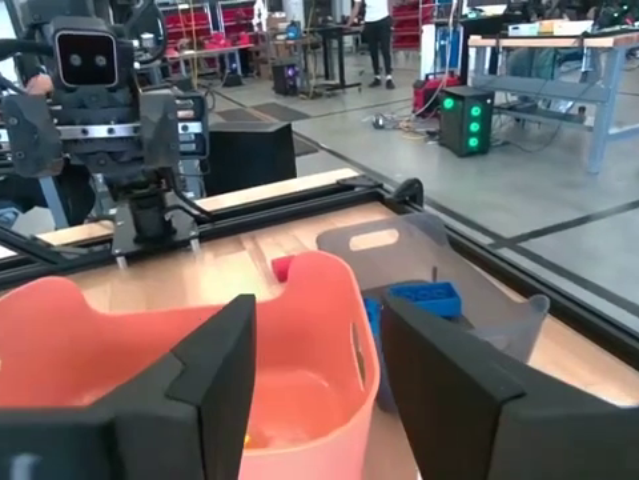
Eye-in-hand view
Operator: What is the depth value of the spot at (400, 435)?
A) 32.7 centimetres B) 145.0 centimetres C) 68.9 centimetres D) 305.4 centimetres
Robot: A)
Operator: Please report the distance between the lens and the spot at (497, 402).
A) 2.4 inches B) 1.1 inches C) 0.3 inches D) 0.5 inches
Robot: A)
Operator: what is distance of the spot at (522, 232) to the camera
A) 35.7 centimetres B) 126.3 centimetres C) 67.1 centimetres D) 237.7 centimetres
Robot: D)
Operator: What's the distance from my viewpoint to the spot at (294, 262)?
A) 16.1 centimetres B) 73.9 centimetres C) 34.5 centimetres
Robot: C)
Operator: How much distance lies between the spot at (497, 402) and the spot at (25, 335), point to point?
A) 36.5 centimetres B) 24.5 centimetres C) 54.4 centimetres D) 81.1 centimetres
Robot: A)
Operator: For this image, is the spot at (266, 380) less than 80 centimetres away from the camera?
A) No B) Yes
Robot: B)
